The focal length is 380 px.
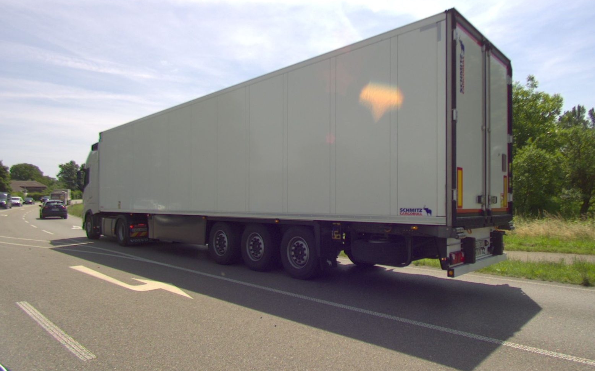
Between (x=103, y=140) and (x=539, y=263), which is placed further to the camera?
(x=103, y=140)

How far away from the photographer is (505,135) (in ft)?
14.8

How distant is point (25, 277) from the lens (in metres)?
7.65

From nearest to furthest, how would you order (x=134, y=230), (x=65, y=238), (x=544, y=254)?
(x=544, y=254) → (x=134, y=230) → (x=65, y=238)

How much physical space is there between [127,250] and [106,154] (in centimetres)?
478

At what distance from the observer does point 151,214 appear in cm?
1263

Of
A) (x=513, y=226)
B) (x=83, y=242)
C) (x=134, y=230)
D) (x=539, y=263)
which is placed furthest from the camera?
(x=83, y=242)

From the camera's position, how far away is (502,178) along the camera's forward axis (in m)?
4.52

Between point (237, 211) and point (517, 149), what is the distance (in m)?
5.63

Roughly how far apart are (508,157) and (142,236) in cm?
1072

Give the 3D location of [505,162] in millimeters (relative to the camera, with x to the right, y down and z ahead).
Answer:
(2539, -271, 4510)

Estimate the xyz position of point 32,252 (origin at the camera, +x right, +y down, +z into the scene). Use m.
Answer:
(-7.69, 1.91, 11.50)

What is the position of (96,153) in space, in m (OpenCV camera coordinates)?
(-7.76, -1.20, 15.30)

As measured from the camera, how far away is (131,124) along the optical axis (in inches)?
491

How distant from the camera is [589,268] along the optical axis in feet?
24.5

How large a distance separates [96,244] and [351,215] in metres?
10.9

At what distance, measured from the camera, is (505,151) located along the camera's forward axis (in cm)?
451

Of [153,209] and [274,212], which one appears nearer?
[274,212]

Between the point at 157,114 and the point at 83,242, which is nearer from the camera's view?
the point at 157,114

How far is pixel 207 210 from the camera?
921cm

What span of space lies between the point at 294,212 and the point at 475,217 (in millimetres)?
3302

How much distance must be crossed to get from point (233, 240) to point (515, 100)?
242 inches

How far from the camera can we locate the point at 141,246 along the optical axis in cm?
1241
